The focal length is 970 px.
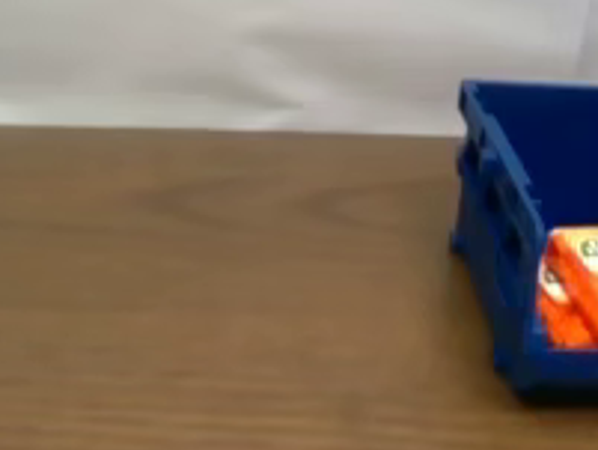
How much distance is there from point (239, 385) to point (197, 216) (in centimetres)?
15.0

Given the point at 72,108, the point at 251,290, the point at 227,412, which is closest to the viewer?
the point at 227,412

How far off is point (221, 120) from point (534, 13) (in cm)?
20.0

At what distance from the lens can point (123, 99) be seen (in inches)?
23.96

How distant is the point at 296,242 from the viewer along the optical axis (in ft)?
1.635

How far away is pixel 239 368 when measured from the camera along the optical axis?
403mm

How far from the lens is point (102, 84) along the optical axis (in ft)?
1.981

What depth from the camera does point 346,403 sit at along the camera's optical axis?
0.384 m

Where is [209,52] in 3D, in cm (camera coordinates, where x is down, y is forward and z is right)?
(-10.4, 59.4, -5.5)

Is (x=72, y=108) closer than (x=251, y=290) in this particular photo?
No

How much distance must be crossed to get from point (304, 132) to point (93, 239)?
0.600 ft

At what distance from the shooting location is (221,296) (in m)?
0.451

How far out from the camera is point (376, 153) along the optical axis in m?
0.604

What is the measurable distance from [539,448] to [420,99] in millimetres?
297

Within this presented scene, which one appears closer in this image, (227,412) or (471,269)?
(227,412)

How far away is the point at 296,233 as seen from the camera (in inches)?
20.01

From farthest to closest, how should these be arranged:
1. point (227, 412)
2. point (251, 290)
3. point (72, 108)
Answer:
1. point (72, 108)
2. point (251, 290)
3. point (227, 412)

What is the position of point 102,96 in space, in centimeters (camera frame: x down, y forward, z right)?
(-7.9, 60.7, -12.3)

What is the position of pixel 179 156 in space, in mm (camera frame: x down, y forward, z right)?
(-41, 585, -72)

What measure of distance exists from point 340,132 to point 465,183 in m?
0.174

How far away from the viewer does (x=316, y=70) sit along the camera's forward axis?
601 mm

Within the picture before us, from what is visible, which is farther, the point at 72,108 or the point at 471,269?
the point at 72,108

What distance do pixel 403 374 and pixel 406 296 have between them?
0.062 m
